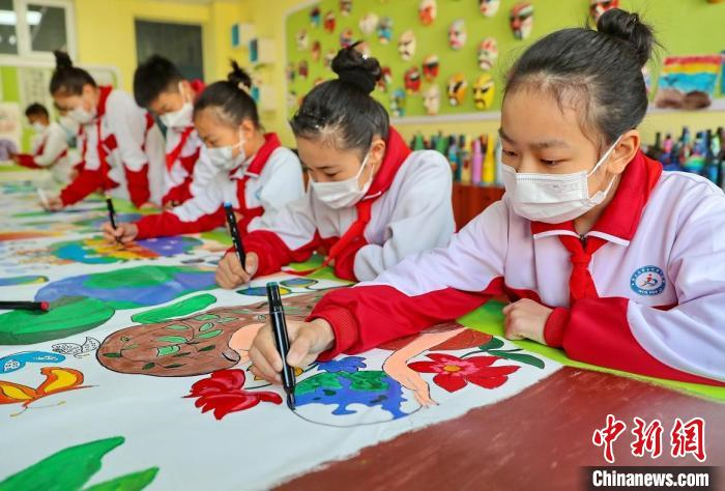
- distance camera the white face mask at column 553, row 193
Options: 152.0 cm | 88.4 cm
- 88.4 cm
